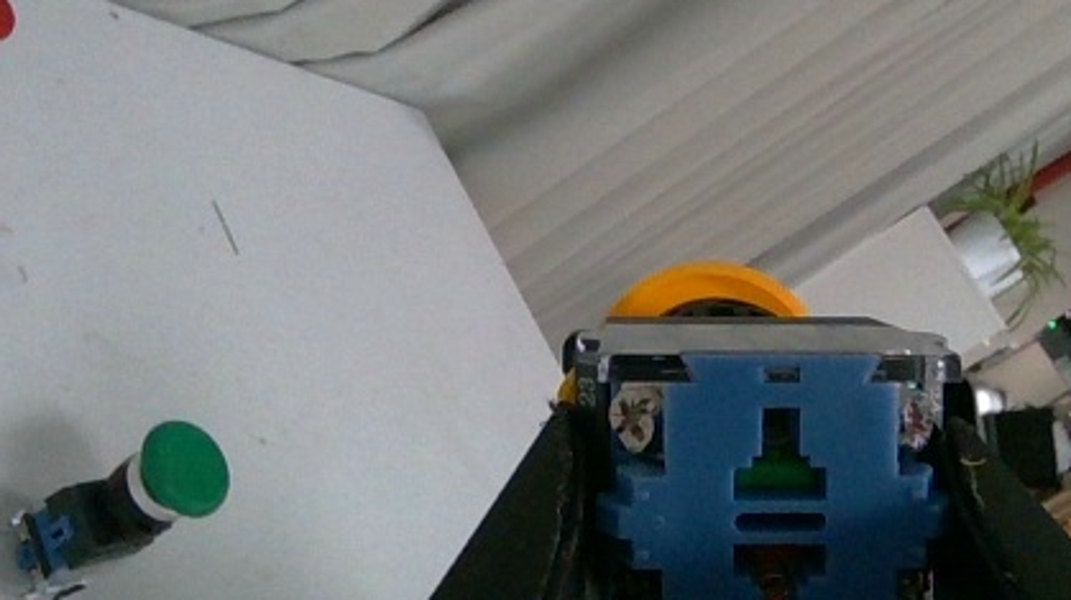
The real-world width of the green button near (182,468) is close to 31 millimeters.
